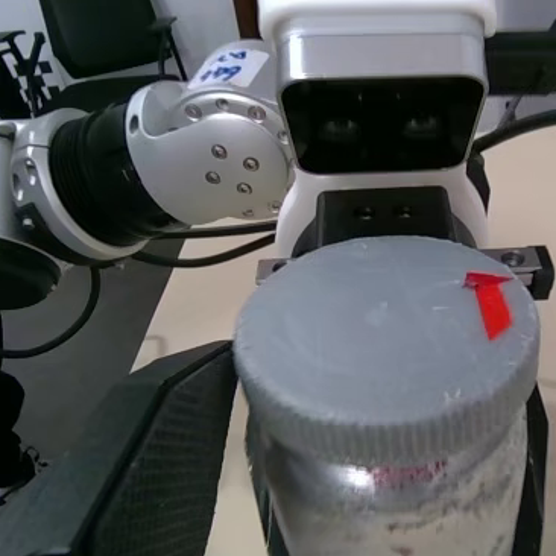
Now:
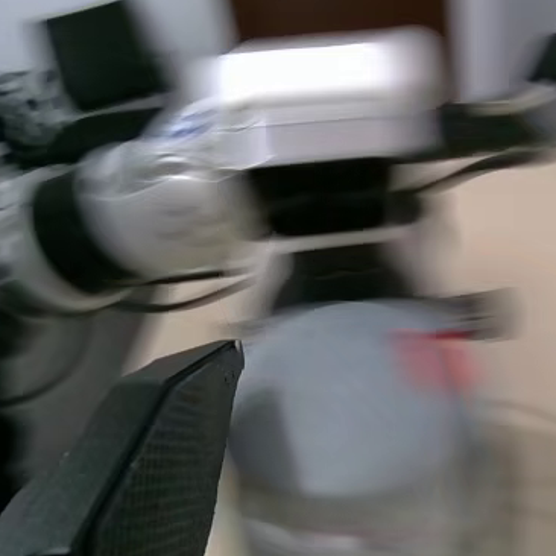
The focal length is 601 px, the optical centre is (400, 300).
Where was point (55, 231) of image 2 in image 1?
[80, 175]
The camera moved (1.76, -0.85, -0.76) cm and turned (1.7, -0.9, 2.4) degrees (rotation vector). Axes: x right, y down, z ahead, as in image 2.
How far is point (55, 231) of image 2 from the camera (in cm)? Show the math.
Same point in image 1: (80, 175)
Lens distortion: small
Without the rotation = (80, 175) rotated by (-1.7, 0.9, -2.4) degrees = (89, 208)
Shift in x = 89 − 55 = 34 px
Pixels from centre = 89 − 400 = -311 px
Depth = (focal length × move right − pixels from centre × move ahead) / shift = (601 × 1.76 − (-311) × (-0.76)) / 34 = (1057.76 − 236.36) / 34 = 821.4 / 34 = 24.2 cm
